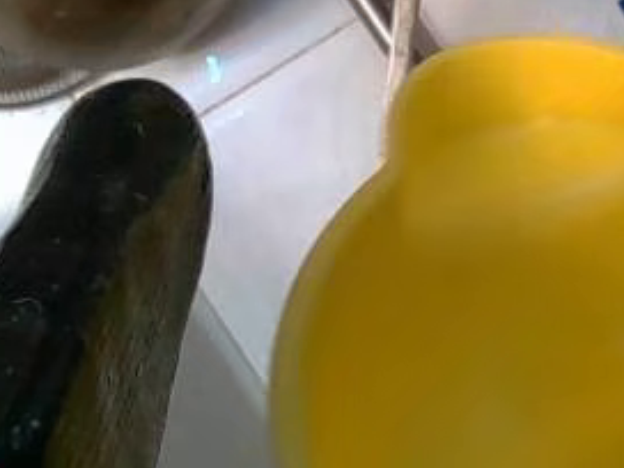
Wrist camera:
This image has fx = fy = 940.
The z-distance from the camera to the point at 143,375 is 0.080m.
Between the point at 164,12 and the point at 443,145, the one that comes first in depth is the point at 443,145.
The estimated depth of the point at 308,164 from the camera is 0.546m.
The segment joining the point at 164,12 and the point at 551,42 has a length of 0.322m.
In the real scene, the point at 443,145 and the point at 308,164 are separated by 0.386m, point to point.
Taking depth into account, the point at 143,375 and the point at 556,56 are 0.111m apart.
